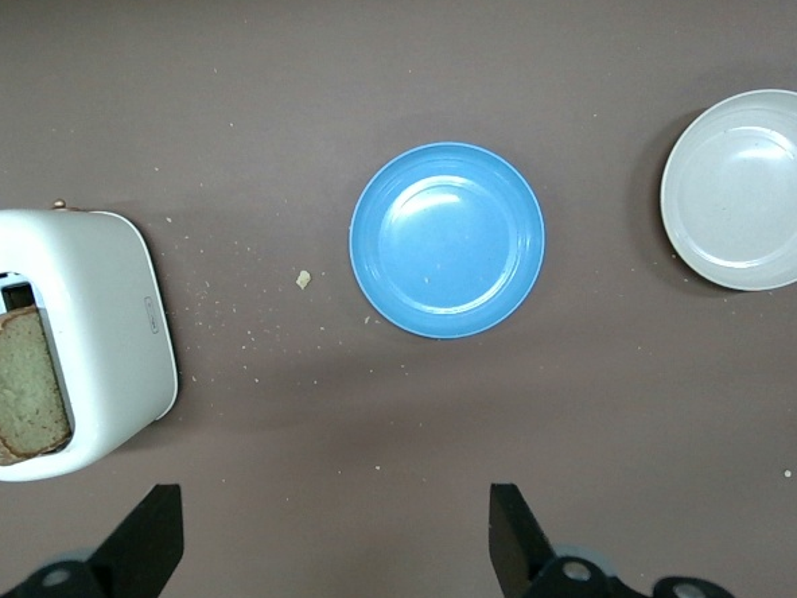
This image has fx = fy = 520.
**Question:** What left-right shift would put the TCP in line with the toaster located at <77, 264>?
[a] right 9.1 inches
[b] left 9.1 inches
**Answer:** b

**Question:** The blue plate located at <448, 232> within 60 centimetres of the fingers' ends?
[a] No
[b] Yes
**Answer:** b

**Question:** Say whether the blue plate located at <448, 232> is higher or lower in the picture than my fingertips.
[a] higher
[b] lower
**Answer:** a

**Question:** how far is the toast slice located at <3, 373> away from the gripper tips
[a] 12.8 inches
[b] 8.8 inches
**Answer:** a

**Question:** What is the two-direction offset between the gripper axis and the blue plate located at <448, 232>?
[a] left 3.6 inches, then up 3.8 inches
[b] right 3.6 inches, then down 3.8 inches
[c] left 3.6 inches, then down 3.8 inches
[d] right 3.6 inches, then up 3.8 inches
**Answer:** d

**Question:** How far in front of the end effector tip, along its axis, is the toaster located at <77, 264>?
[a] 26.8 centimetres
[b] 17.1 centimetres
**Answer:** a

